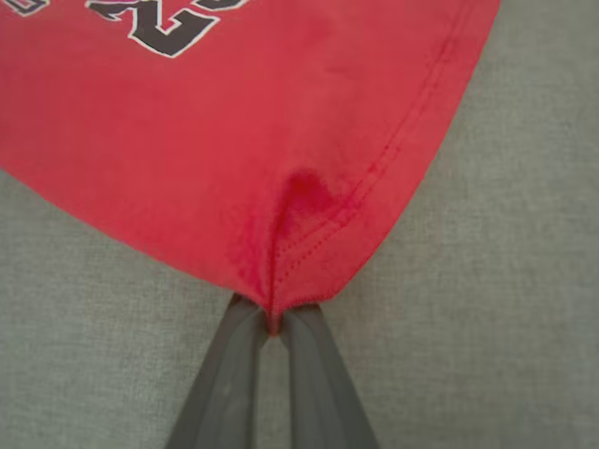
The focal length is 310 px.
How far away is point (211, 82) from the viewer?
0.13m

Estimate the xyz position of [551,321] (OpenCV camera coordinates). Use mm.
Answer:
(94, 36, 116)

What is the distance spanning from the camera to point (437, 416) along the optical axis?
108 millimetres

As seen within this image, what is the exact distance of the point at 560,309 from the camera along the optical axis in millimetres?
118

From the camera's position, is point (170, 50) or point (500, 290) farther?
point (170, 50)

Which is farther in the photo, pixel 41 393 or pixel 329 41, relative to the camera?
pixel 329 41

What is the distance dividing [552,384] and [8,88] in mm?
261

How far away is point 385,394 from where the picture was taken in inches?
4.34

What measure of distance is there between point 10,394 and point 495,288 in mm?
201

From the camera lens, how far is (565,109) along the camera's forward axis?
0.500 feet

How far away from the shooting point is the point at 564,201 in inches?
5.24

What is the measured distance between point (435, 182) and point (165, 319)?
0.424ft

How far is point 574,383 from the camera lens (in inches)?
4.30

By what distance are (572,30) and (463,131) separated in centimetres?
11.1

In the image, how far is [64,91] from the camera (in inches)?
5.25

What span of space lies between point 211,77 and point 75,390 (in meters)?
0.14

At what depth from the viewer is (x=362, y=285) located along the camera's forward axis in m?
0.12

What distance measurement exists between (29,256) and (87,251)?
0.03 meters

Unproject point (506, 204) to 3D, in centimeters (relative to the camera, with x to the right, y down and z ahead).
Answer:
(8.8, -0.9, 13.3)

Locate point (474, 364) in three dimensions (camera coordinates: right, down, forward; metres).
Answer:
(0.063, 0.051, 0.112)

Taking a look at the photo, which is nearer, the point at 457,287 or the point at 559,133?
the point at 457,287
